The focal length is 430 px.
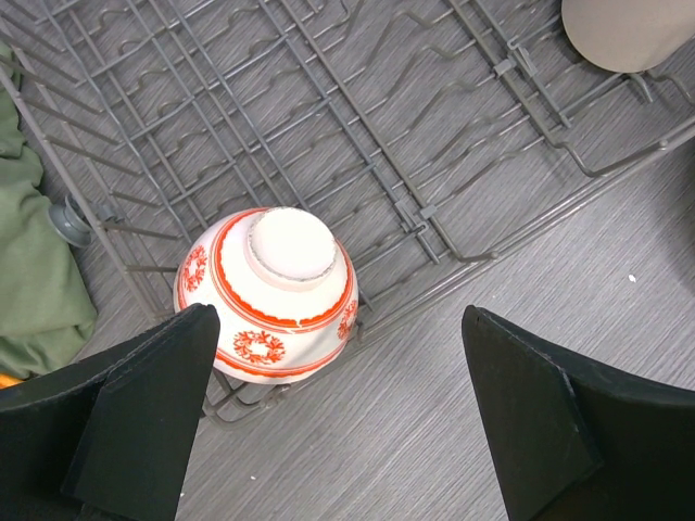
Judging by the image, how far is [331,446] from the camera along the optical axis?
306 mm

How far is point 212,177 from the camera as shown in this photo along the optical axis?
1.026 feet

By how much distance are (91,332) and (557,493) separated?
33.6 centimetres

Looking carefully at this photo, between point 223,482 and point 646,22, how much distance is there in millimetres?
412

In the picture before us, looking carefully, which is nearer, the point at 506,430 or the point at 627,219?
the point at 506,430

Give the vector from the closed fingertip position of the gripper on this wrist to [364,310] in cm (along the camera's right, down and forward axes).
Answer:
(1.5, 1.6, 15.9)

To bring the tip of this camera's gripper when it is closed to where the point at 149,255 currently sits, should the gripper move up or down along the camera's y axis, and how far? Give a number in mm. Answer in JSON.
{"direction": "up", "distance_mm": 23}

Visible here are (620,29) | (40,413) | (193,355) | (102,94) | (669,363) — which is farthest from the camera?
(102,94)

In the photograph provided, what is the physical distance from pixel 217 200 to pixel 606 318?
292 mm

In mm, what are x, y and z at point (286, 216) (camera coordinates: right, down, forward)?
(-33, -25, 230)

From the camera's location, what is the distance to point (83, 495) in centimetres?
7.3

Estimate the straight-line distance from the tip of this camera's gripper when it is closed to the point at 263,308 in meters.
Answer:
0.078

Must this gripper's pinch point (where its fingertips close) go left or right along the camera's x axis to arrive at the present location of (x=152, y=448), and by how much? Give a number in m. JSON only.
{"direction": "left", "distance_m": 0.042}

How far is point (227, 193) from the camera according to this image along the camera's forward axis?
12.52 inches

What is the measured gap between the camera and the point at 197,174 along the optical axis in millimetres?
313

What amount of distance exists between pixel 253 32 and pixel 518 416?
0.327 meters

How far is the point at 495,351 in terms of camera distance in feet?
0.386

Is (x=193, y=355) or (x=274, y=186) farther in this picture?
(x=274, y=186)

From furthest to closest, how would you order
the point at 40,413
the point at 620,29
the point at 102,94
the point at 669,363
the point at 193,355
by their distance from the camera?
the point at 102,94 → the point at 669,363 → the point at 620,29 → the point at 193,355 → the point at 40,413

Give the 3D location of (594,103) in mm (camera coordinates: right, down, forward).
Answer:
(175, -113, 300)

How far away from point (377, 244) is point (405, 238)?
21mm

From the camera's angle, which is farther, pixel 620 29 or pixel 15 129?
pixel 15 129

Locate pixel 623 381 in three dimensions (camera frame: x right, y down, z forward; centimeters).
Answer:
(5.3, 2.3, 8.1)

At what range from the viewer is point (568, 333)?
297 millimetres

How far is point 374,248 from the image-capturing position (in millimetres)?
308

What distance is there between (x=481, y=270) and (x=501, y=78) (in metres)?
0.142

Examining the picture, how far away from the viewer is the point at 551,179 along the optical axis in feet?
0.994
